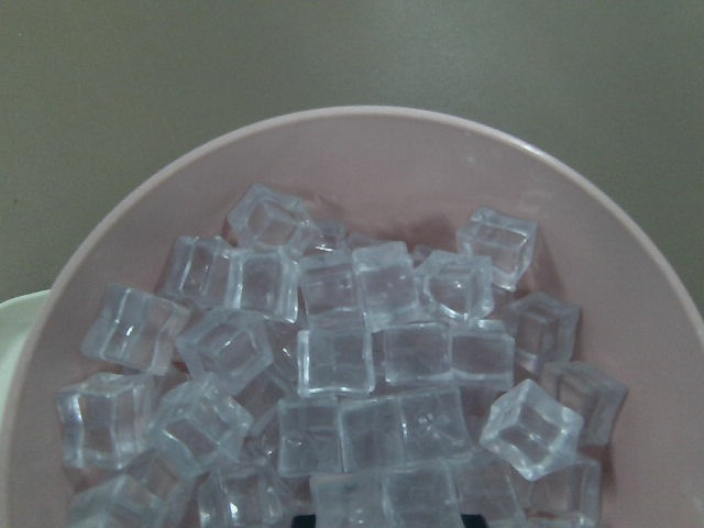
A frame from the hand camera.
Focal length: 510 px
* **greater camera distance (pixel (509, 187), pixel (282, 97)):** Pixel (282, 97).
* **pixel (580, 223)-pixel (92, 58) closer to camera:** Pixel (580, 223).
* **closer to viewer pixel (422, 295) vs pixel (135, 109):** Pixel (422, 295).
